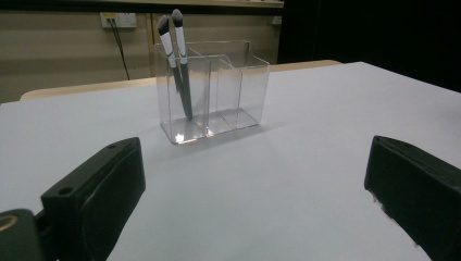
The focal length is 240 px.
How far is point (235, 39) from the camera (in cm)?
172.0
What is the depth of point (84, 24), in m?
1.19
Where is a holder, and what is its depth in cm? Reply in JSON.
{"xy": [227, 72], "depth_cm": 25.8}
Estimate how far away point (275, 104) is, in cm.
39.0
